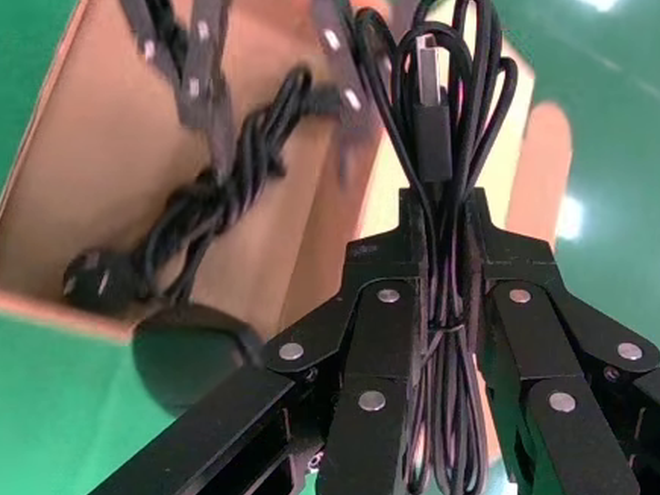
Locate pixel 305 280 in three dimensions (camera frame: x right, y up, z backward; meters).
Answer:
(-0.014, -0.020, -0.422)

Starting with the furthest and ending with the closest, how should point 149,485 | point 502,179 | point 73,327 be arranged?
point 502,179 → point 73,327 → point 149,485

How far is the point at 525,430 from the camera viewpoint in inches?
3.49

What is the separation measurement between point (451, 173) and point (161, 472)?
0.085 meters

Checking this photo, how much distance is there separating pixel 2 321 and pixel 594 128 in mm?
498

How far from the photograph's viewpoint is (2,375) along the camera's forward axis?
1.179ft

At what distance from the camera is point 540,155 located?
55.1 centimetres

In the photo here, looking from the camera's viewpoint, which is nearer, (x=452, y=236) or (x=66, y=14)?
(x=452, y=236)

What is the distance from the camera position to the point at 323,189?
43.2 centimetres

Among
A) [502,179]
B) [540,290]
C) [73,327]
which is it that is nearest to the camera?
[540,290]

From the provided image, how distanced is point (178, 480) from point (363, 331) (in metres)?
0.036

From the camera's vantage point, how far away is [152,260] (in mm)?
377

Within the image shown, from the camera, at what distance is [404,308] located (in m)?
0.111

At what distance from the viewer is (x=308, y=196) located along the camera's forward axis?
1.437 ft

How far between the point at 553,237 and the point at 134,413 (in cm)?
35.6

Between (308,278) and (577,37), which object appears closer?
(308,278)

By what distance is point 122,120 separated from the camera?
38.5 cm

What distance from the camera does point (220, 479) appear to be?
0.090m

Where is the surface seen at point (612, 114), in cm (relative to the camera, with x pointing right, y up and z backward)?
(27.3, 12.8, -60.8)

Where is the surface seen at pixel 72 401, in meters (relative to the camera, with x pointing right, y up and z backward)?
(-0.136, -0.082, -0.375)

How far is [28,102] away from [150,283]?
0.377 feet

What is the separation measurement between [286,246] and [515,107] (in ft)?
0.777

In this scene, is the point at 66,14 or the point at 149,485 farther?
the point at 66,14
